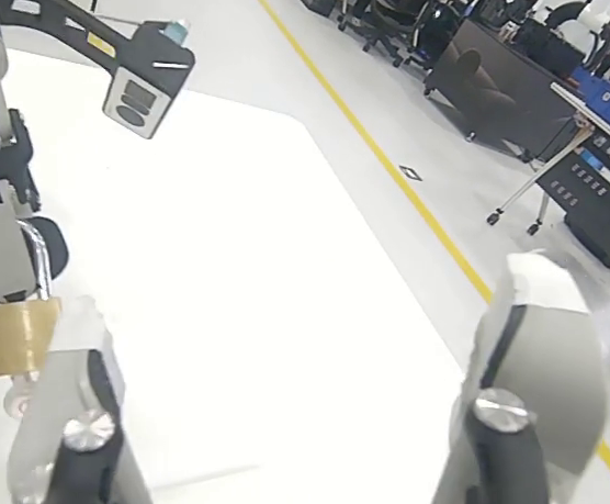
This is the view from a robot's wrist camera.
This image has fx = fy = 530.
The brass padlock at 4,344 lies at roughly 8.7 in from the camera.
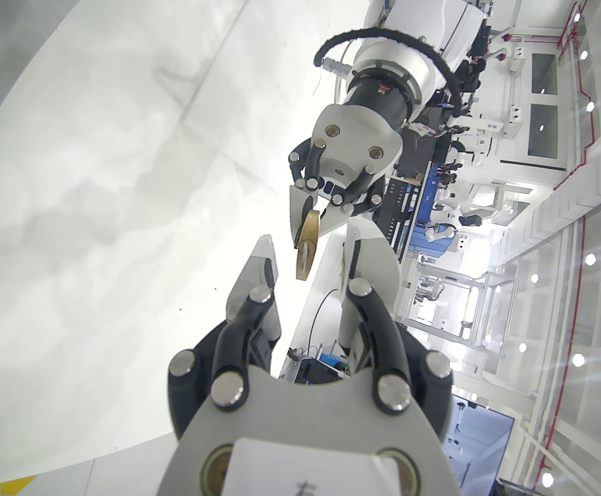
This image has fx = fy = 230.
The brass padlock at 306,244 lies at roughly 5.9 in from the camera.
